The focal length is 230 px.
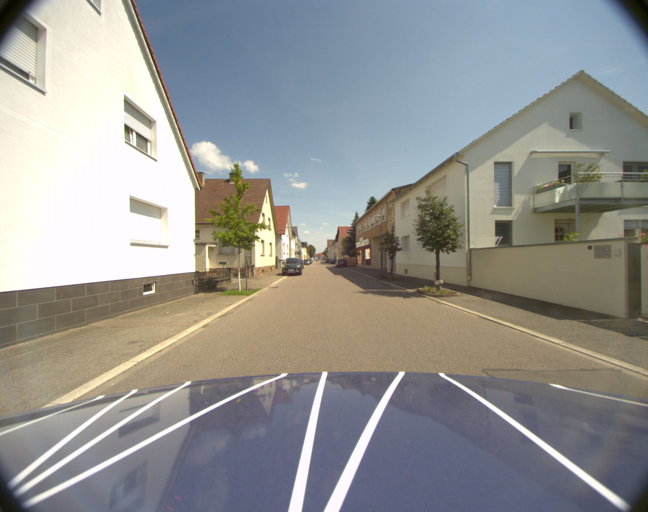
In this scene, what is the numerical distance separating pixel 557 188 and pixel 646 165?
6.19 m

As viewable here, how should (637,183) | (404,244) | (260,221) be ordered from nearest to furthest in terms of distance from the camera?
(637,183) → (404,244) → (260,221)

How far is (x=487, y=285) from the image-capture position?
9531mm

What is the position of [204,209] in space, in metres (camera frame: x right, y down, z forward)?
(-10.68, -4.34, 20.17)

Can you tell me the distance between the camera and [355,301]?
28.8ft

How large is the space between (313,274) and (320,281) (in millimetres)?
6343

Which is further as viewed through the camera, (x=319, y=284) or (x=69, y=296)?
(x=319, y=284)

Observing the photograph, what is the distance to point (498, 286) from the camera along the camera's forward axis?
8.87 metres

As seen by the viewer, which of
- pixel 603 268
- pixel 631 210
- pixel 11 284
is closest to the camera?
pixel 11 284

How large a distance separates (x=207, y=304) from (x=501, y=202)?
13774 millimetres

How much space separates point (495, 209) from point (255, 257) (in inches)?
647

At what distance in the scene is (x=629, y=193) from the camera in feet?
29.5

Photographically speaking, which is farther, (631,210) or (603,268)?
(631,210)

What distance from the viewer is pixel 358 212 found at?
44.8m

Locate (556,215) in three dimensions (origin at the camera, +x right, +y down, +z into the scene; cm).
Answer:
(1104, -205, 1086)

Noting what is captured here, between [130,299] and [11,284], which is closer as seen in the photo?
[11,284]

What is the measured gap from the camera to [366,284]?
46.5 feet

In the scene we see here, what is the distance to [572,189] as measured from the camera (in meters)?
9.14

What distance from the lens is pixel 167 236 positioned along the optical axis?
26.5 feet

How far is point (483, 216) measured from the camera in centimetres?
1069

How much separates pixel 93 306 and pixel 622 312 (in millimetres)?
12140

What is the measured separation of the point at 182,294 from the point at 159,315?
208 cm

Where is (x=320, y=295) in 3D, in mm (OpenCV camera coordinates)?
(-204, 1662, 10229)
